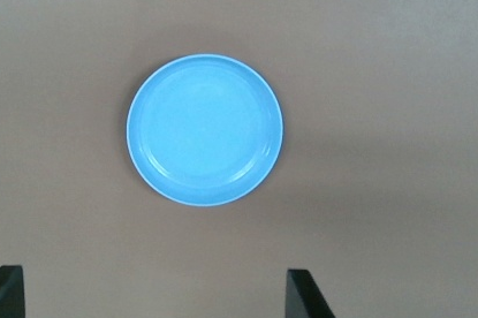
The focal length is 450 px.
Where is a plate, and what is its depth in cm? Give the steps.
Position in the image: (204, 123)
Endpoints: (127, 130), (282, 130)
Apparent size = 282 - 127 = 155 px
Real size ≈ 19.8 cm
Distance = focal length · real size / apparent size = 450 · 19.8 / 155 = 57.5 cm
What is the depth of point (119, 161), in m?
0.592
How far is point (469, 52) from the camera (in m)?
0.573
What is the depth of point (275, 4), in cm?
55.5
